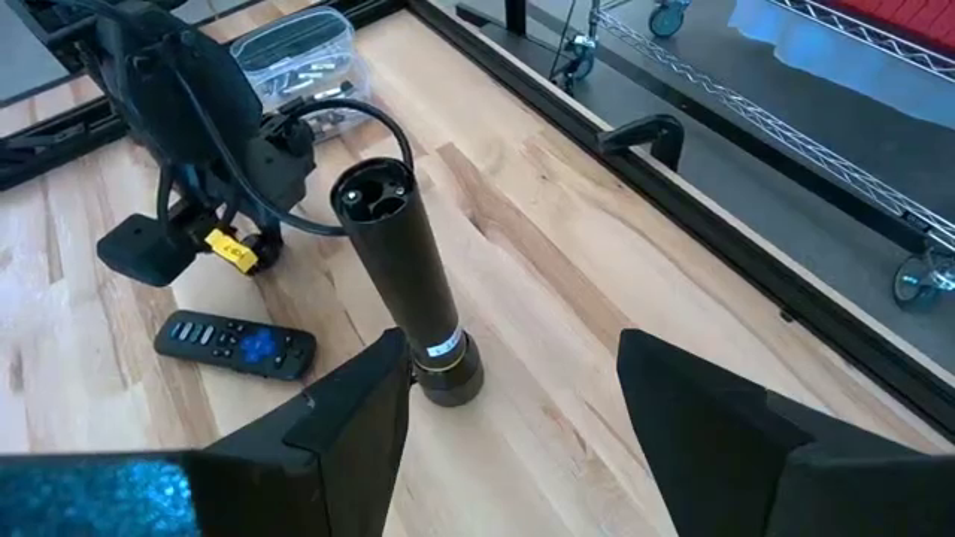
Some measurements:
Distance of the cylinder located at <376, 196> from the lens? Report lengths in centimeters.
20.8 centimeters
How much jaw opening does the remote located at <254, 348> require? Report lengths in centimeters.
4.0 centimeters
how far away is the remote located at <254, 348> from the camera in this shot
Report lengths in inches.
15.0 inches
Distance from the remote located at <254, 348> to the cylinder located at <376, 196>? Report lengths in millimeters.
237 millimeters
